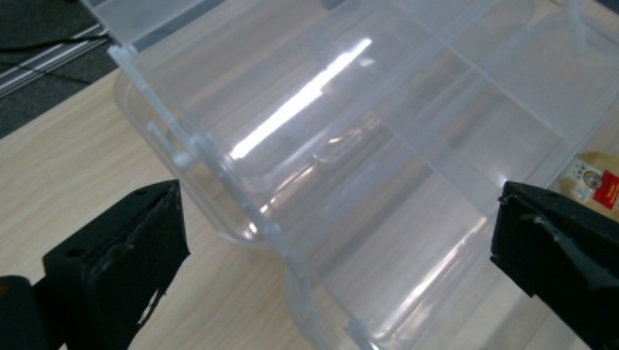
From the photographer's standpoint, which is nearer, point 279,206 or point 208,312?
point 208,312

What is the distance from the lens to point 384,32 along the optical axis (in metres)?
0.37

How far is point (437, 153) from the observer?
318 millimetres

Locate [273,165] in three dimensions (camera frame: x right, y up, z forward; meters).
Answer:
(-0.034, 0.009, 0.304)

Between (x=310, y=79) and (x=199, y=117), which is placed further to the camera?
(x=310, y=79)

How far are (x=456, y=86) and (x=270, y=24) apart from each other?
0.720 feet

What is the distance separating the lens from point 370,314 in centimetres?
26.5

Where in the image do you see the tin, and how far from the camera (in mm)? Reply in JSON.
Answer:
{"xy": [594, 181], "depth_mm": 285}

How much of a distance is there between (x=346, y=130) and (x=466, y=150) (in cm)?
12.3

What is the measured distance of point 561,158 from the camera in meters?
0.32

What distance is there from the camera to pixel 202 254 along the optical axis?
274 mm

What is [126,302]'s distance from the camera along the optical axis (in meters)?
0.07

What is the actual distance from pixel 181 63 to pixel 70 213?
0.18 meters

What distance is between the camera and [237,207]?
28.9 cm

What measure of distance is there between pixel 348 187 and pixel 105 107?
255 millimetres

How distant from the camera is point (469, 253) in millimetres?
286

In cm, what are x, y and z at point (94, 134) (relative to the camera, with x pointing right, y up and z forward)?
(-21.0, 3.9, 30.6)

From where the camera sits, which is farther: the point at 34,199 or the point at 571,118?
the point at 571,118
